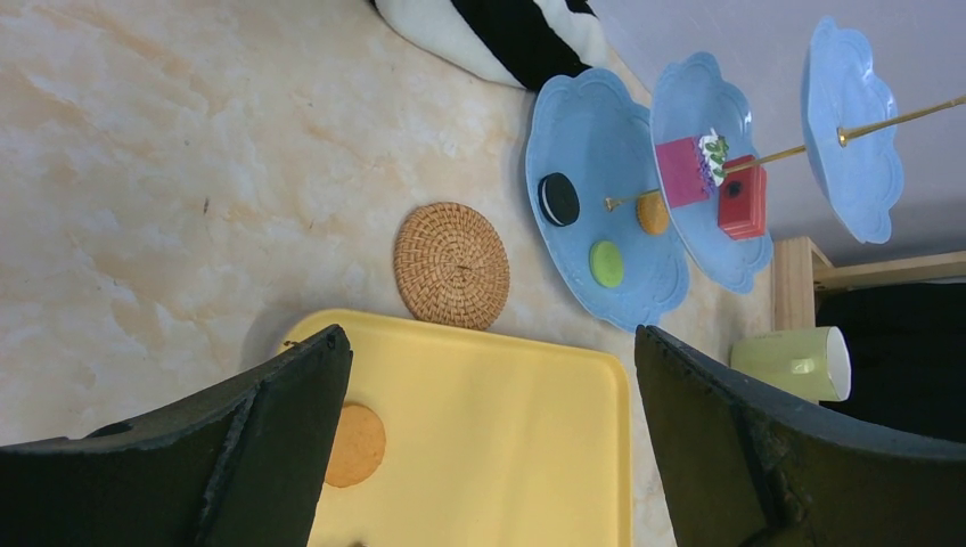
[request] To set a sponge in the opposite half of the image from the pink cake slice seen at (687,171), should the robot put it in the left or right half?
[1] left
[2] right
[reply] [1] left
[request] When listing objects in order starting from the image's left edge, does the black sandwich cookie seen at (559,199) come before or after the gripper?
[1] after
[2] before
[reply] [1] after
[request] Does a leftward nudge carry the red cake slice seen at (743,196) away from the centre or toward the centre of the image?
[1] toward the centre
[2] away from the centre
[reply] [1] toward the centre
